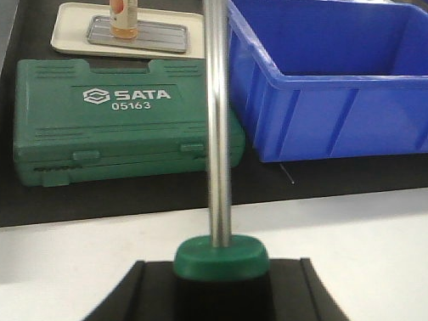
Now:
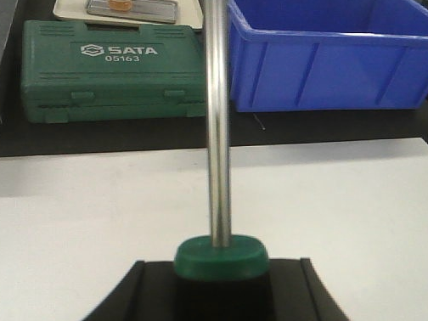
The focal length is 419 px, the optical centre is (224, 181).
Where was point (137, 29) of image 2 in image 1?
[145, 64]
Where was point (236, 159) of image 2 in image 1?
[262, 217]
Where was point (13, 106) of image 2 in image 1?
[4, 167]
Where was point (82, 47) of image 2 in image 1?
[85, 93]
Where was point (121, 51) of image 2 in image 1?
[130, 96]
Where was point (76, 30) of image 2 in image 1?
[78, 70]
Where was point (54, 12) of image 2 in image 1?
[52, 43]
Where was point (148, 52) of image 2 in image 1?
[160, 96]
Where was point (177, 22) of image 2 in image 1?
[187, 52]
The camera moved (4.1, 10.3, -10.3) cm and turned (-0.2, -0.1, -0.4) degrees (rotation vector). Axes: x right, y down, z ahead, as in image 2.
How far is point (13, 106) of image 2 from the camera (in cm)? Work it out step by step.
Same point in image 1: (4, 167)
Lens distortion: small
Corrected for the turn = (4, 167) rotated by (0.2, 0.1, 0.4) degrees = (5, 164)
Shift in y = 164 - 106 = 58 px
Pixels from centre = 164 - 181 = -17 px
Depth = (focal length · move down - pixels from centre · move ahead) / shift = (419 · 10.3 - (-17) · (-10.3)) / 58 = (4315.7 - 175.1) / 58 = 4140.6 / 58 = 71.4 cm
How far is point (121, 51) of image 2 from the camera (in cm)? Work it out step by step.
Same point in image 1: (130, 96)
Lens distortion: small
Corrected for the turn = (130, 96) rotated by (0.2, 0.1, 0.4) degrees = (131, 94)
Shift in y = 94 - 51 = 43 px
Pixels from centre = 94 - 181 = -87 px
Depth = (focal length · move down - pixels from centre · move ahead) / shift = (419 · 10.3 - (-87) · (-10.3)) / 43 = (4315.7 - 896.1) / 43 = 3419.6 / 43 = 79.5 cm
